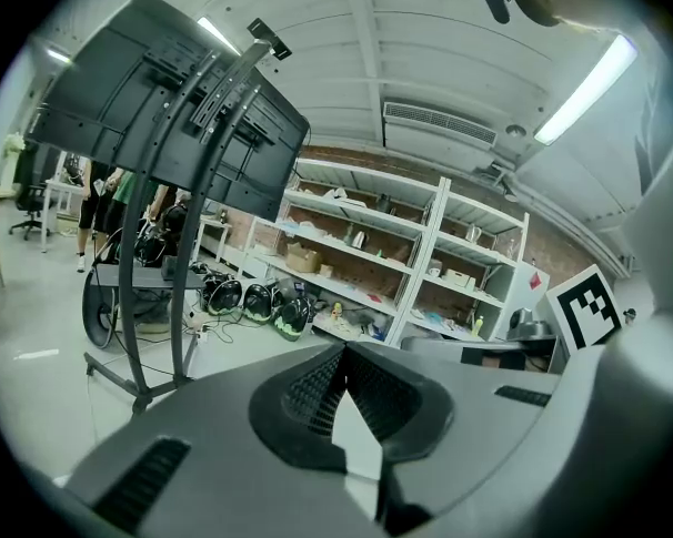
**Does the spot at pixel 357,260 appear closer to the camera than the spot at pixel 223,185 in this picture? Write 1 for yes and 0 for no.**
0

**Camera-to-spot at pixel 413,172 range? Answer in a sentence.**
Its depth is about 2.03 m.

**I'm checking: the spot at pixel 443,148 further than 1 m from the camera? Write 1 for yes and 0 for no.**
1

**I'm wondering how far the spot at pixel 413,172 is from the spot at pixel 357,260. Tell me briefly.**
Roughly 1.51 m.

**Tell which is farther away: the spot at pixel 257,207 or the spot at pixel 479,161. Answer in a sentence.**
It would be the spot at pixel 479,161.

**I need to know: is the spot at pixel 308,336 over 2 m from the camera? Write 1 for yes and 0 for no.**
0

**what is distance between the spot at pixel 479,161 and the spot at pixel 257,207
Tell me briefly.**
Just about 2.44 m.

